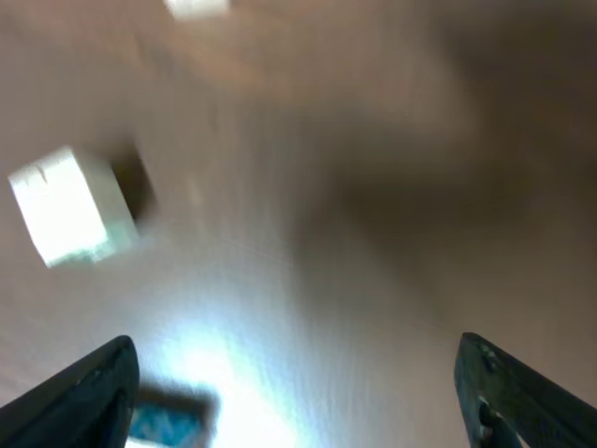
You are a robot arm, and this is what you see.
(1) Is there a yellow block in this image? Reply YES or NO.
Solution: NO
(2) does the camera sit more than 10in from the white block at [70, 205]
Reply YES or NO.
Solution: NO
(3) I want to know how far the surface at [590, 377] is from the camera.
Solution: The distance between the lens and the surface at [590, 377] is 6.6in.
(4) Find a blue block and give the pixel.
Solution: [169, 423]
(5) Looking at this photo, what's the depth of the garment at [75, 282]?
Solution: No garment in view, so I can't say.
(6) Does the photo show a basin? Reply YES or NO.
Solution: NO
